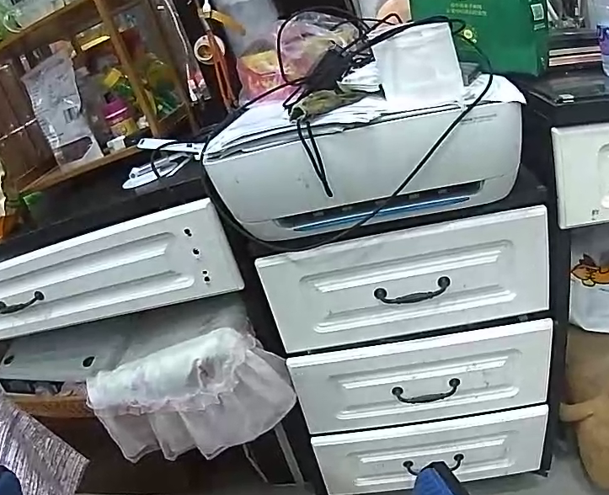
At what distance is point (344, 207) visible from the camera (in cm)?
68.4

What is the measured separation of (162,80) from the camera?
3.093 ft

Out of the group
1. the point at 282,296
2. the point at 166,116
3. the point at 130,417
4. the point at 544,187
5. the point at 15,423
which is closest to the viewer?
the point at 15,423

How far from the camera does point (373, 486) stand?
0.912 metres

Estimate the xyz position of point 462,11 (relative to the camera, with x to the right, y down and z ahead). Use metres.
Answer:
(0.235, -0.344, 0.672)

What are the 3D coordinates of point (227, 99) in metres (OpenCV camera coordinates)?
(-0.141, -0.288, 0.968)

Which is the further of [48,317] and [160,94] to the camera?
[160,94]

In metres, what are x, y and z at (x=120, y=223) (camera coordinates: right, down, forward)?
(-0.268, -0.040, 0.729)

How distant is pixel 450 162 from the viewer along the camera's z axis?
619 millimetres

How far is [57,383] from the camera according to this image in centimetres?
94.9

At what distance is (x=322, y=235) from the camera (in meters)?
0.722

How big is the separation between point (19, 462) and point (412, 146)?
0.527 metres

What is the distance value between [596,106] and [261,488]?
99.8 centimetres

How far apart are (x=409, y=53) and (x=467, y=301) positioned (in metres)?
0.364

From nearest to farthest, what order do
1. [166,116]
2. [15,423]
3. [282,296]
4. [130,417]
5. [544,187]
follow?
[15,423] < [544,187] < [282,296] < [130,417] < [166,116]

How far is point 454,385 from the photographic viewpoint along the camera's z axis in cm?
79.4

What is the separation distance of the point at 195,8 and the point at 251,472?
3.293 feet

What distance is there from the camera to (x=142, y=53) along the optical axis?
0.905m

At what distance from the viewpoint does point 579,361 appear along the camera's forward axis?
869mm

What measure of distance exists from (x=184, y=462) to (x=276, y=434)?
239 mm

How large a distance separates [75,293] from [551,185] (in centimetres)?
74.9

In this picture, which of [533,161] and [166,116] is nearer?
[533,161]

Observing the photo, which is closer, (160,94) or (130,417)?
(130,417)
